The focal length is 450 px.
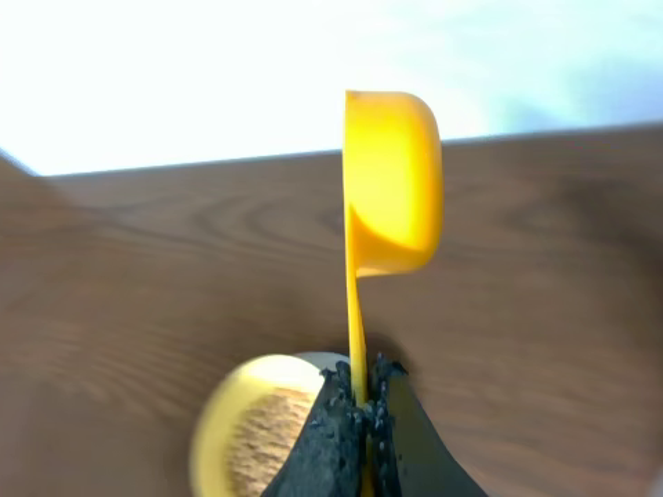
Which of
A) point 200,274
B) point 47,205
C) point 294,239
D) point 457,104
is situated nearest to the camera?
point 457,104

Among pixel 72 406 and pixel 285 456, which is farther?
pixel 72 406

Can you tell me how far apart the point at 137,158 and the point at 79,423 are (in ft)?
1.33

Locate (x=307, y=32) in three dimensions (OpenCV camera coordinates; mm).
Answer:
(-23, -207, 427)

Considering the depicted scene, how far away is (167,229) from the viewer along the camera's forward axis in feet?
2.08

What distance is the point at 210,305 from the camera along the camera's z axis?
52.1cm

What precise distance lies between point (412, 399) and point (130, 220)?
0.69 meters

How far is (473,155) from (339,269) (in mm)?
187

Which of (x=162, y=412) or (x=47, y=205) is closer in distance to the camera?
(x=162, y=412)

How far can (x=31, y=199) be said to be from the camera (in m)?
0.88

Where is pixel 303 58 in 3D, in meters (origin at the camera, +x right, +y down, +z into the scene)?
(-0.028, -0.193, 0.455)

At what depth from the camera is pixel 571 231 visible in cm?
37.9

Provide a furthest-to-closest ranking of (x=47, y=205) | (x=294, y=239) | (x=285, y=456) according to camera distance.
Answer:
(x=47, y=205), (x=294, y=239), (x=285, y=456)

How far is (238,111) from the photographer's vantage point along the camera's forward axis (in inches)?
21.93

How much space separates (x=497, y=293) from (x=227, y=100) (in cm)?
38.4

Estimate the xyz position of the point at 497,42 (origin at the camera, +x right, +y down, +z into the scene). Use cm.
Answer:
(14.4, -17.8, 37.8)

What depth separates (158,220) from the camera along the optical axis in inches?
25.90

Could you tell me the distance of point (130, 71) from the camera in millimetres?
554

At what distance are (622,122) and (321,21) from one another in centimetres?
29.9

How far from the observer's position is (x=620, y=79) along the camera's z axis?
37.3 cm

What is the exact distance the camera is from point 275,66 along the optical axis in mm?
477

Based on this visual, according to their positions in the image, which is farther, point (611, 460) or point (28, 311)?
point (28, 311)

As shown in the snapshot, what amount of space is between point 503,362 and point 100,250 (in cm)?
59.0
